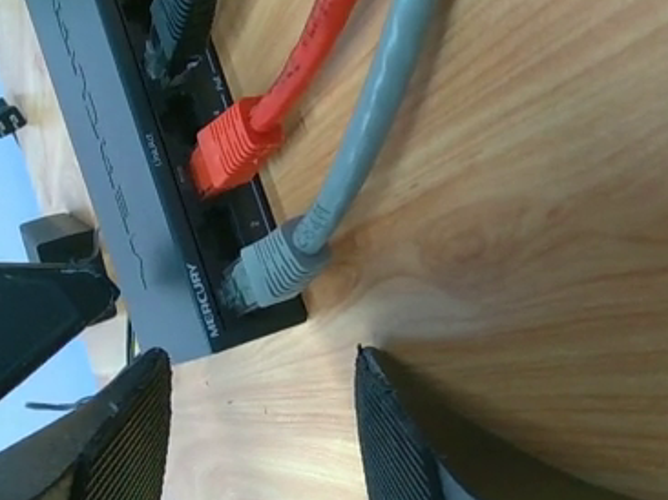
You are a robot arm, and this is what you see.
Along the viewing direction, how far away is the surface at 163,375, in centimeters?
I'd estimate 13.5 centimeters.

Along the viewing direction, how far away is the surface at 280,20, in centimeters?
I'd estimate 14.4 centimeters.

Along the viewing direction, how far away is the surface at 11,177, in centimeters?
I'd estimate 73.8 centimeters.

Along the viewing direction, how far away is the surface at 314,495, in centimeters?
I'd estimate 20.5 centimeters.

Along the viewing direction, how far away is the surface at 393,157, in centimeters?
I'd estimate 12.3 centimeters.

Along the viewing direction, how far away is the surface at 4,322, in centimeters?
I'd estimate 19.7 centimeters.

